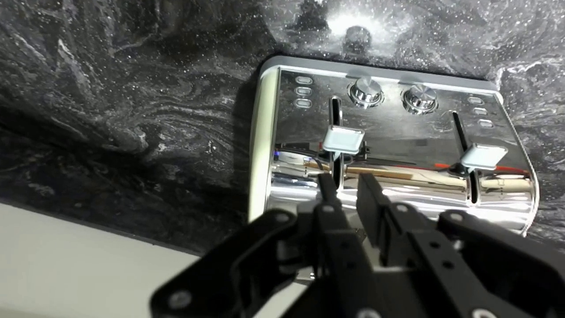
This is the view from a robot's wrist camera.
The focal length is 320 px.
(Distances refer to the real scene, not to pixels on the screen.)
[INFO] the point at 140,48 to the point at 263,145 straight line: 7.5 inches
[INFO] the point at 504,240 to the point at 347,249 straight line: 2.1 inches
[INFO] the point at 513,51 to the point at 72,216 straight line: 23.1 inches
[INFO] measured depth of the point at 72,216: 18.0 inches
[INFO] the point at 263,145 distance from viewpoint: 10.9 inches
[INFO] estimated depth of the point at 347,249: 3.7 inches
